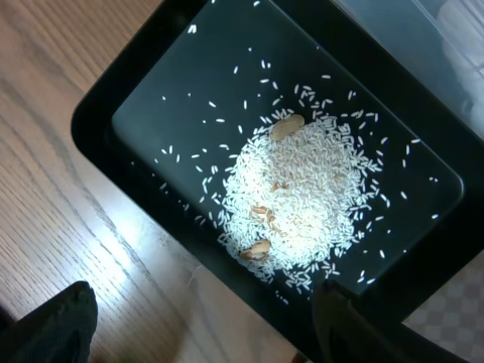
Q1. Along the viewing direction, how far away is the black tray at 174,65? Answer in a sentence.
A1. It's roughly 25.8 cm from the lens.

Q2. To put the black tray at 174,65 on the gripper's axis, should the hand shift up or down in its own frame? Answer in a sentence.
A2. It's up.

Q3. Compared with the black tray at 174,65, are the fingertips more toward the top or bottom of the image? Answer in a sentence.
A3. The fingertips are closer to the bottom edge than the black tray at 174,65.

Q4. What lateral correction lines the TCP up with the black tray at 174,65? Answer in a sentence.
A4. It comes to 2.0 cm to the left.

